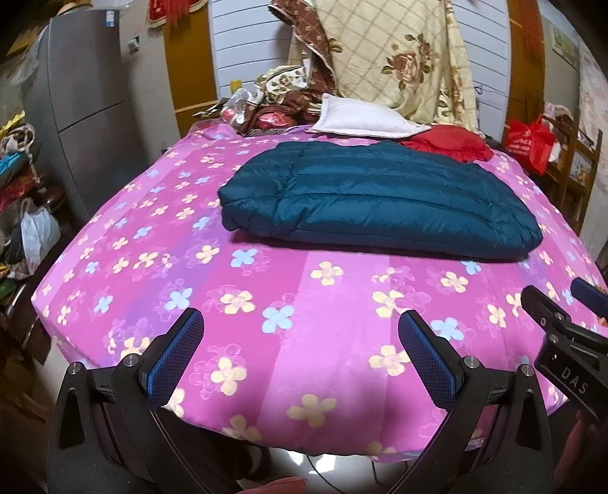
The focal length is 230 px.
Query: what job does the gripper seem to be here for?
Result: probably folding or tidying bedding
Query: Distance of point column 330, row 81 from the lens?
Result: 90.4 centimetres.
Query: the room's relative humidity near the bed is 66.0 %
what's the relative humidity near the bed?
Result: 66.0 %
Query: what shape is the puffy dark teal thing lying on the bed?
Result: a long rounded rectangle
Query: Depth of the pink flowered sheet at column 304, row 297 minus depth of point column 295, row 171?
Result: -8.3 centimetres.
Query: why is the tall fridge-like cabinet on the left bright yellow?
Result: it isn't yellow, it's dark grey.
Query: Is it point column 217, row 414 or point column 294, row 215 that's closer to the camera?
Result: Point column 217, row 414.
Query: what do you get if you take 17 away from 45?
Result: 45 minus 17 is 28.
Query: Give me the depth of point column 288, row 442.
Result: 15.5 centimetres.
